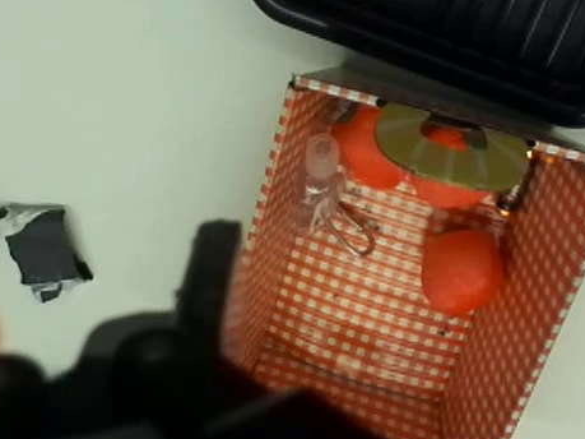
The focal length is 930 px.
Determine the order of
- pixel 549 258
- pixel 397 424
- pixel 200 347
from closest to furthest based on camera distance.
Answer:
pixel 200 347, pixel 549 258, pixel 397 424

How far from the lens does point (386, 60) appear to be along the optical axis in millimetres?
550

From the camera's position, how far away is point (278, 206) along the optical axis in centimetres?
54.8

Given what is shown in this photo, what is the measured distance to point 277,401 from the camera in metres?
0.10

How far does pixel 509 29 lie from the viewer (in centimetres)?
54.5

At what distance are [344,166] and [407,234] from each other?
8.4 centimetres

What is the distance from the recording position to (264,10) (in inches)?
21.53

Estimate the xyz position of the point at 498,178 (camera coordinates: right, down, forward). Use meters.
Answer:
(0.102, -0.021, 0.461)

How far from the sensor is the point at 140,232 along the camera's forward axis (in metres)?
0.66

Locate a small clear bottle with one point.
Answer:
[323,176]

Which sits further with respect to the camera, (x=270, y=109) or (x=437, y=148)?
(x=270, y=109)

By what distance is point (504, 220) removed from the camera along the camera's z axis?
0.60 m

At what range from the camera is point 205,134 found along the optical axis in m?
0.62

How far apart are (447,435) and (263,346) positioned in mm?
139

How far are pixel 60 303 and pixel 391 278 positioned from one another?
249 mm

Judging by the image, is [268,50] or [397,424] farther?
[397,424]

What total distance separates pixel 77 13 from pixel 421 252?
272mm

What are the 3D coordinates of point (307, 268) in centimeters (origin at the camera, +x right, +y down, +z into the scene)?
(1.1, 3.3, 64.5)
